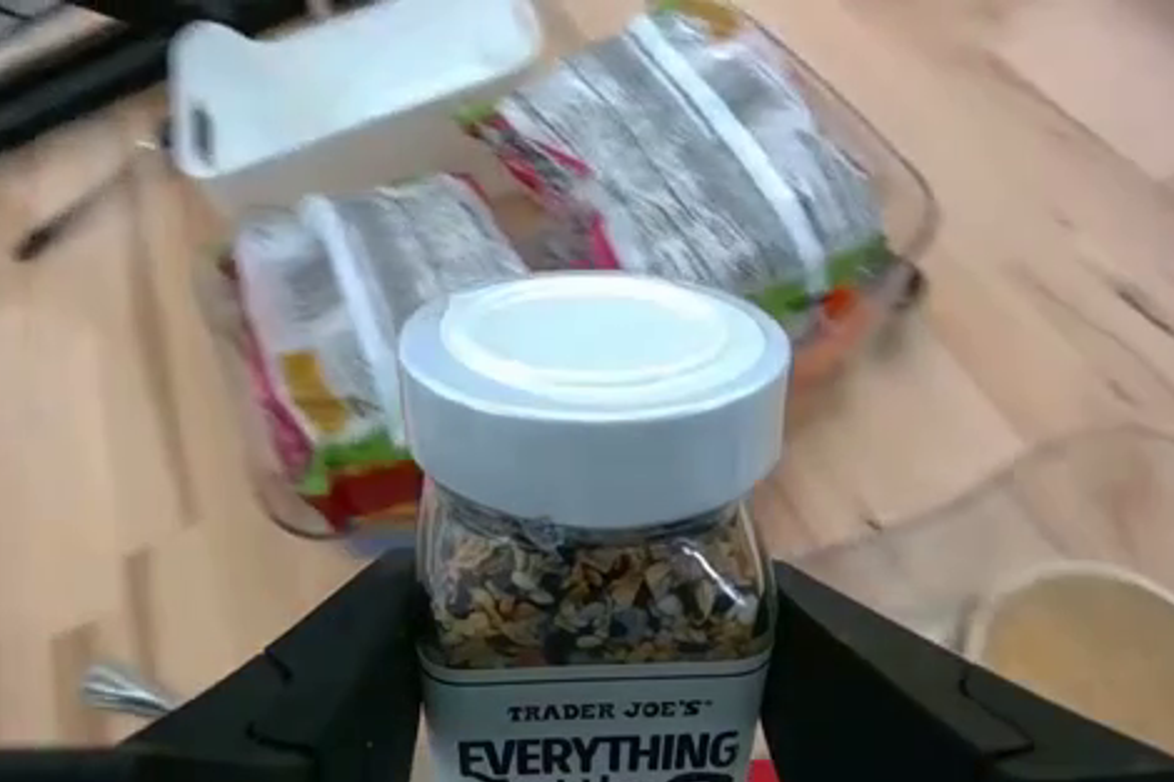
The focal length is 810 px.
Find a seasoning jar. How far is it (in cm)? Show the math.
Pixel: (595, 383)
Edge pixels: (425, 585), (773, 585)
Size in pixels = 773 − 425 = 348 px
Physical size ≈ 3.8 cm
Depth = focal length × physical size ÷ size in pixels = 810 × 3.8 ÷ 348 = 8.8 cm
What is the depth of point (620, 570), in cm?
8.3
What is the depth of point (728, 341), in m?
0.088
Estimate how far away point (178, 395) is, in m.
0.450
